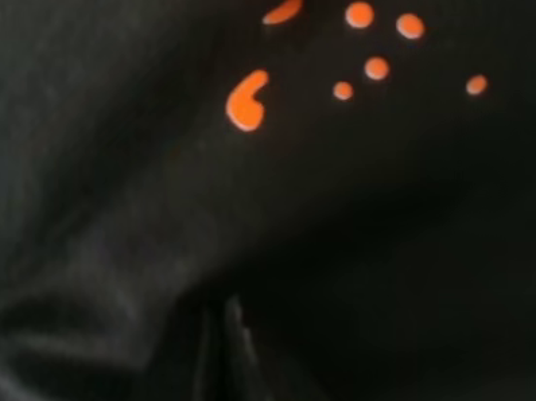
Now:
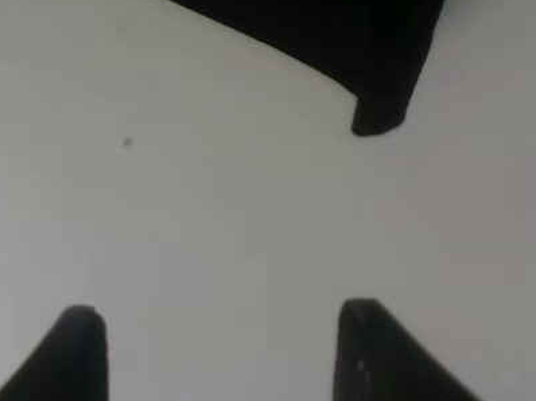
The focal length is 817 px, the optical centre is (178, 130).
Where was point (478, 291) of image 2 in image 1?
out of view
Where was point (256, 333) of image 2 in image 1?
out of view
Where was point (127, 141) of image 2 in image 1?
out of view
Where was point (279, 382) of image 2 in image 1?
out of view
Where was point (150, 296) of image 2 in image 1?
out of view
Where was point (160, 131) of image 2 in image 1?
out of view
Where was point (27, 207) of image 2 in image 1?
out of view
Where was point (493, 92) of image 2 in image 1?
out of view
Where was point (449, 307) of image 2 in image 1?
out of view
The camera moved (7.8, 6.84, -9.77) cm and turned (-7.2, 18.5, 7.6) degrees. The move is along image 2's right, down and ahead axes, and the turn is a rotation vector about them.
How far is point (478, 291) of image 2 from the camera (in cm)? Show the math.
In image 1: out of view, so can't triangulate
Estimated depth ≈ 24.4 cm
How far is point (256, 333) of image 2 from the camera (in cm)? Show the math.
In image 1: out of view, so can't triangulate
Estimated depth ≈ 24.7 cm
